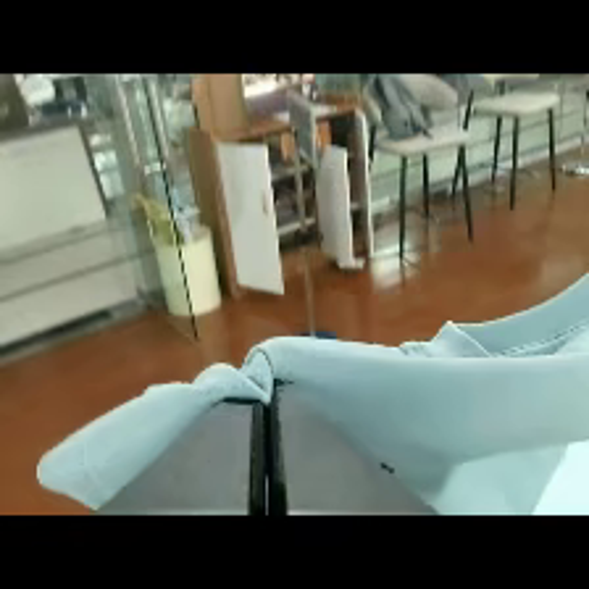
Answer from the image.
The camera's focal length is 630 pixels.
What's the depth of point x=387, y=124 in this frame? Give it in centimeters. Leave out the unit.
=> 329.1
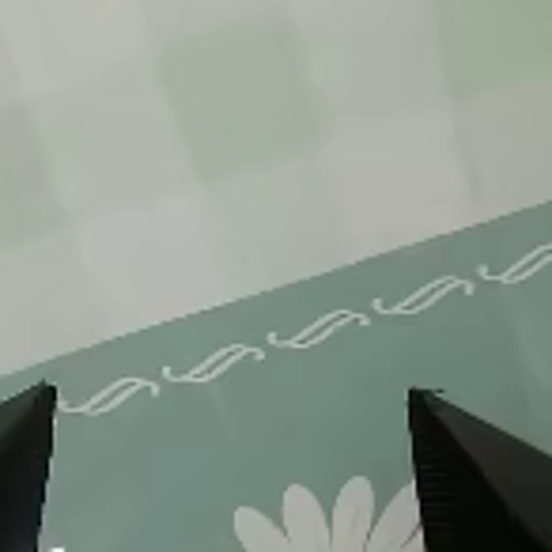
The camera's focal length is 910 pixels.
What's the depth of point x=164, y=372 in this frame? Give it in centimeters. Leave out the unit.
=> 28.9
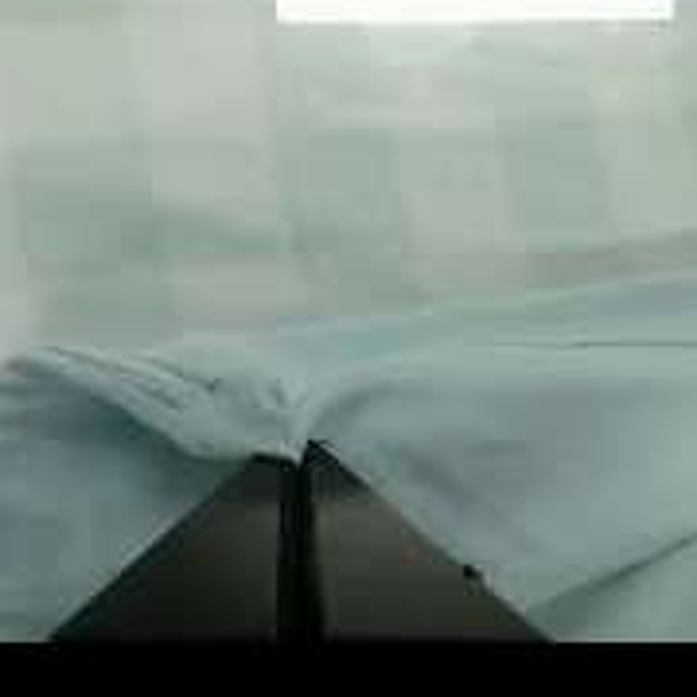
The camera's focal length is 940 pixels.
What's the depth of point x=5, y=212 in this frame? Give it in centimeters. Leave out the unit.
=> 24.8
